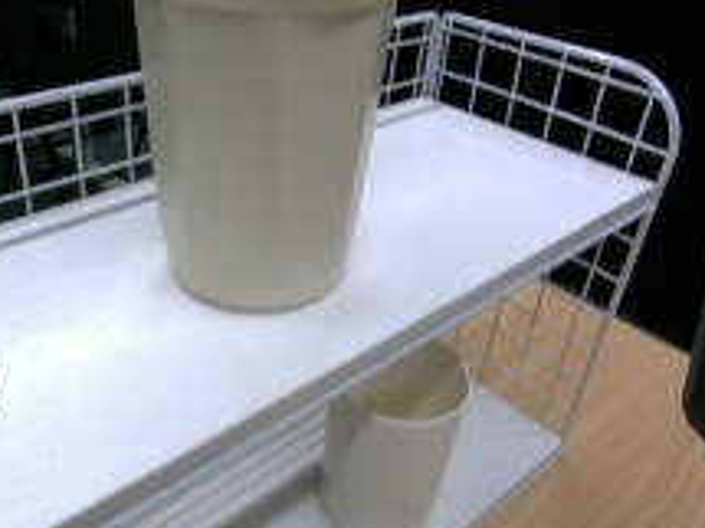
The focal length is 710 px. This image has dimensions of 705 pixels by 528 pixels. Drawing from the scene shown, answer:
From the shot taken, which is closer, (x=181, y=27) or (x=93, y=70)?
(x=181, y=27)

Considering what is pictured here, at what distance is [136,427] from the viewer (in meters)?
0.198

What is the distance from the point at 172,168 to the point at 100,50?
1172mm

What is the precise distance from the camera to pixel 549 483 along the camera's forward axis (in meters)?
0.464

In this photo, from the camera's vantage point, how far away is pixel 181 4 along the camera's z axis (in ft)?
0.630

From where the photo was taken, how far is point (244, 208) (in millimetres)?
223

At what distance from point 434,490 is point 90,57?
1.140 m

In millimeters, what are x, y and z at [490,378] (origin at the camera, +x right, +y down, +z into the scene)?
(102, 86, 542)

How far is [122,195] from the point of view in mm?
314

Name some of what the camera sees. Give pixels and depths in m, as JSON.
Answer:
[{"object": "tall cream tumbler", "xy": [273, 106], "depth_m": 0.204}, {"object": "small cream cup", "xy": [388, 464], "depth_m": 0.344}]

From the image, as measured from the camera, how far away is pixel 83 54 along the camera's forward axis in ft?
4.098

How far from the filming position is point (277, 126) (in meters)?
0.207

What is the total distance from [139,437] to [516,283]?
0.560ft

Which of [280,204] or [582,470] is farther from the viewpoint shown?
[582,470]

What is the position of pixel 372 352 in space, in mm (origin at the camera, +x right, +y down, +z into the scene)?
(6, 30, 241)

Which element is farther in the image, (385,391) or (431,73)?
(431,73)

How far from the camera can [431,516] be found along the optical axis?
15.66 inches

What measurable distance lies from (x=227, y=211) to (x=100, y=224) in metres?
0.094
